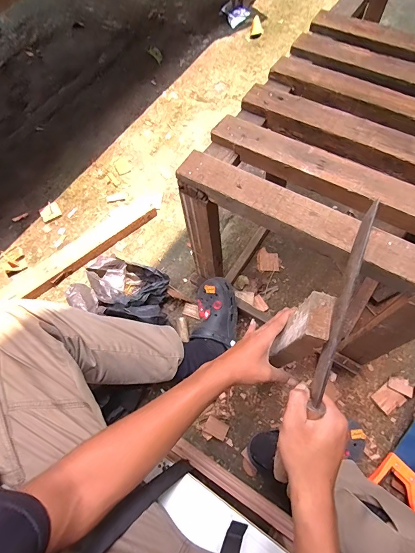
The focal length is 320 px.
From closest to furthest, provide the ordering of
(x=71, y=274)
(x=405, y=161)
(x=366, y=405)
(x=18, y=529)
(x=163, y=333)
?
(x=18, y=529)
(x=405, y=161)
(x=163, y=333)
(x=366, y=405)
(x=71, y=274)

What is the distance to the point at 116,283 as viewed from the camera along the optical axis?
2.815ft

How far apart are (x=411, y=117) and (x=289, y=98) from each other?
0.714 feet

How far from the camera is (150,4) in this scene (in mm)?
1605

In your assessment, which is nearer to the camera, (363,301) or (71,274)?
(363,301)

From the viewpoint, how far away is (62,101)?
4.197 ft

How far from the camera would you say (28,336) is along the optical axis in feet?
1.608

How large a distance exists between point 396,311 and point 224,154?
384 mm

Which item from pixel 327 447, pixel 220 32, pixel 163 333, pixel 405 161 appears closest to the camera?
pixel 327 447

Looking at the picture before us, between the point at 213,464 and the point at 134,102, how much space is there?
1.282 m

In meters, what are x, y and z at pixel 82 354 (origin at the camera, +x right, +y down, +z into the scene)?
(-0.219, 0.137, 0.562)

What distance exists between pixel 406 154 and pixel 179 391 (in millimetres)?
516

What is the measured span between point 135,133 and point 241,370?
1042mm

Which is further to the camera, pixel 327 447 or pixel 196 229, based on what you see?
pixel 196 229

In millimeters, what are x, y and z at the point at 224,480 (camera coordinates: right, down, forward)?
(34, 404, 636)

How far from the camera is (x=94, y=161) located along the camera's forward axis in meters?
1.141

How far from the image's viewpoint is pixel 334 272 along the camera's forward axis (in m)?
0.912

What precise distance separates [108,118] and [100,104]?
105mm

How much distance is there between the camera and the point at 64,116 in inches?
48.92

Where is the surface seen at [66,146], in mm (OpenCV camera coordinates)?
(-507, -465, 1155)

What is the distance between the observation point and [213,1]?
1.609 metres

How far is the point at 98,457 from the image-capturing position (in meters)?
0.355

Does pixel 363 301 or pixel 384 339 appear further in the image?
pixel 363 301
